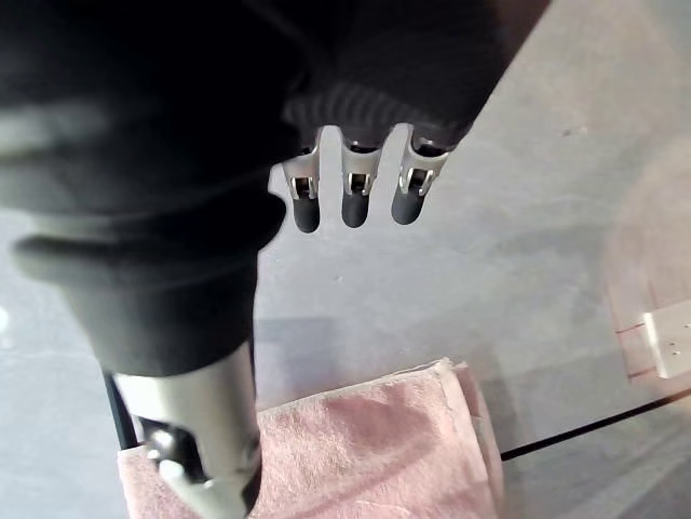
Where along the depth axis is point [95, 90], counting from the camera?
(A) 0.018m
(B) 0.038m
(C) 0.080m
B
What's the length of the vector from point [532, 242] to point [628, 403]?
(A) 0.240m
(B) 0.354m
A
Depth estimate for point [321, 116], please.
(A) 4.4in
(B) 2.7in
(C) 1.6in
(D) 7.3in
B
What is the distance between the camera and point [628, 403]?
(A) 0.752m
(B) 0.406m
B
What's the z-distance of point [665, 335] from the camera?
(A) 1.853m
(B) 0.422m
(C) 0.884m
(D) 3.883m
B
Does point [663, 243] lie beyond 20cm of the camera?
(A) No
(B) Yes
B
